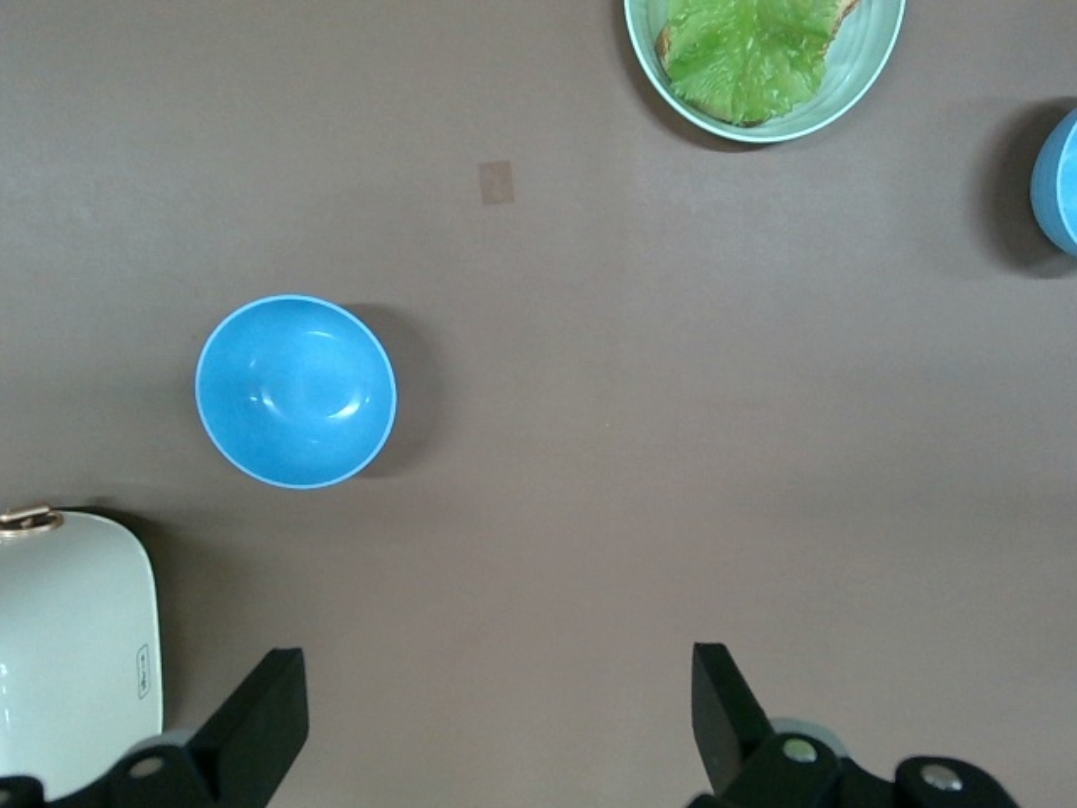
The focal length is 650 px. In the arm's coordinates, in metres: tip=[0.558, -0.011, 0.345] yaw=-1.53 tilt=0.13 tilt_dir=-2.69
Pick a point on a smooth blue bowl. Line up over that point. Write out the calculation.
Smooth blue bowl: at (293, 377)
Where the gripper would land: (505, 397)
Gap right in the picture ≈ -0.158 m
Gap up in the picture ≈ 0.022 m
Picture right, in the arm's axes = (cos(yaw), sin(yaw)) = (cos(-1.53), sin(-1.53)) = (0.041, -0.999)
Picture up, in the arm's axes = (-sin(yaw), cos(yaw)) = (0.999, 0.041)
Move = gap right * picture right + gap up * picture up = -0.158 * (0.041, -0.999) + 0.022 * (0.999, 0.041) = (0.015, 0.159) m
Target = tip + move = (0.558, -0.011) + (0.015, 0.159) = (0.573, 0.148) m
Length of the move = sqrt(0.015^2 + 0.159^2) = 0.160 m
Lined up before moving (within 0.02 m)? 0.160 >= 0.02, so no
